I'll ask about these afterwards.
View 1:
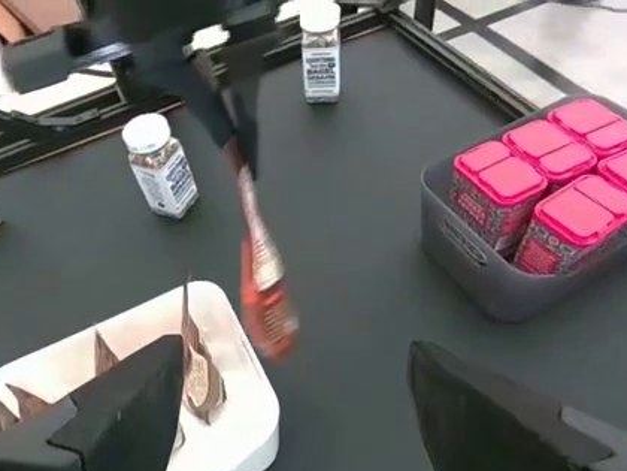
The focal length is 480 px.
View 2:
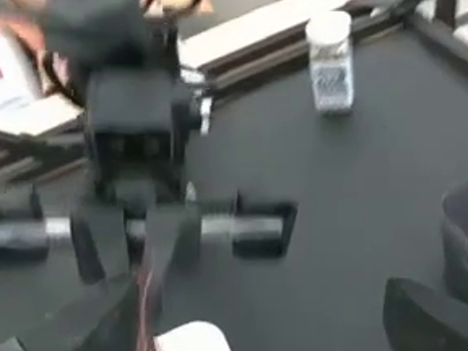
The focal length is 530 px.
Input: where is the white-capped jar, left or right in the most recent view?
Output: Right.
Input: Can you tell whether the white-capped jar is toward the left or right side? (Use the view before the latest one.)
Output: Left.
